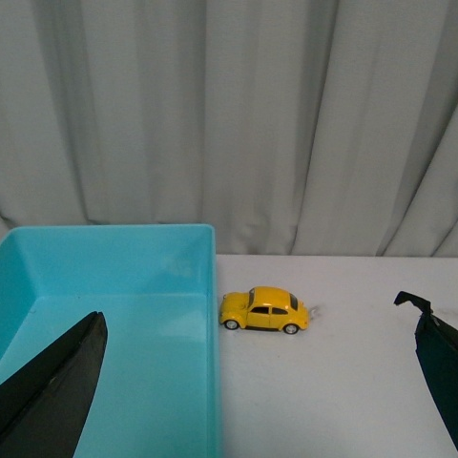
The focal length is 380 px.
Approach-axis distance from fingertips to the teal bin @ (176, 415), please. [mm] 143
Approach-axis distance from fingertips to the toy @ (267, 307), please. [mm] 255
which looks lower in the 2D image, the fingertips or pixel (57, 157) the fingertips
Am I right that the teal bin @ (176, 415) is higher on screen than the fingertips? no
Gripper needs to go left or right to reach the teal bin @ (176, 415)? left
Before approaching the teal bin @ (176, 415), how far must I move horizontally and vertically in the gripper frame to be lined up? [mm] 48 to the left / 251 down
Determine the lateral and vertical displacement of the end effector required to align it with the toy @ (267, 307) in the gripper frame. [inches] 1.8 to the right / 8.6 down
